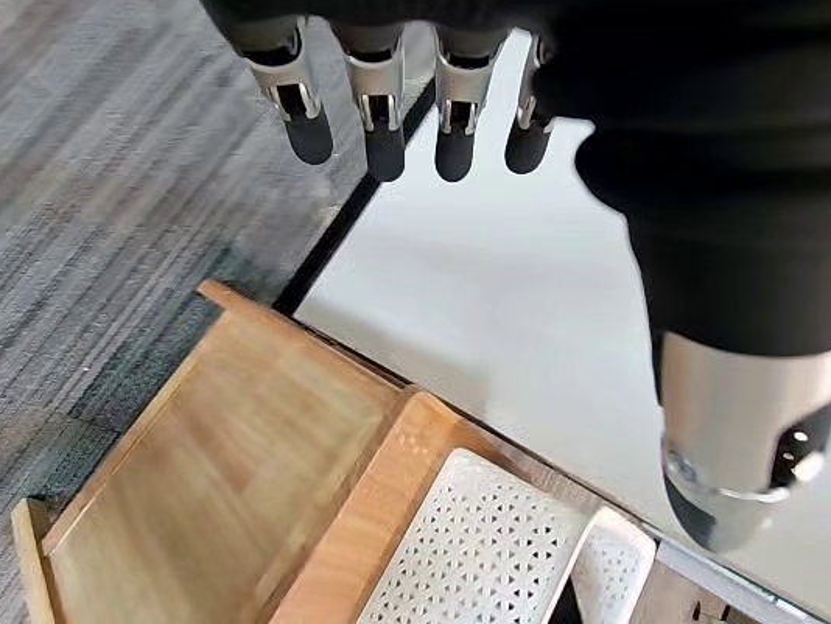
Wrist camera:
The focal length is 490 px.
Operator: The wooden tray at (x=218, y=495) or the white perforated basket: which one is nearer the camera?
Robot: The white perforated basket.
